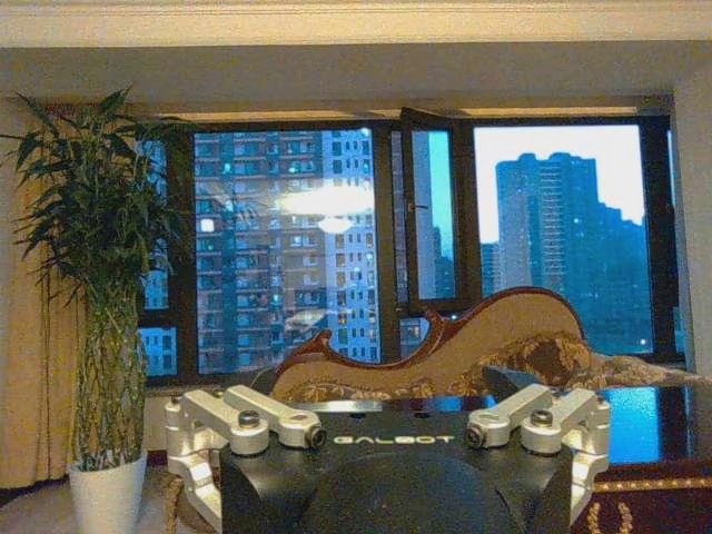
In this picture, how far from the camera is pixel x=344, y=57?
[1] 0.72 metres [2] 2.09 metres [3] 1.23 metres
2
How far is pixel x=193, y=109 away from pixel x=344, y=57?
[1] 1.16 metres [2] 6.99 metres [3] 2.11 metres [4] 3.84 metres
1
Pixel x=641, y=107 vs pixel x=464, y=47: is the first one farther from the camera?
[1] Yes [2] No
1
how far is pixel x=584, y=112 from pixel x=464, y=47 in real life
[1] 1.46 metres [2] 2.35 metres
1
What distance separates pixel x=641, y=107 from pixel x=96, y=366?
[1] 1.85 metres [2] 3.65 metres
2
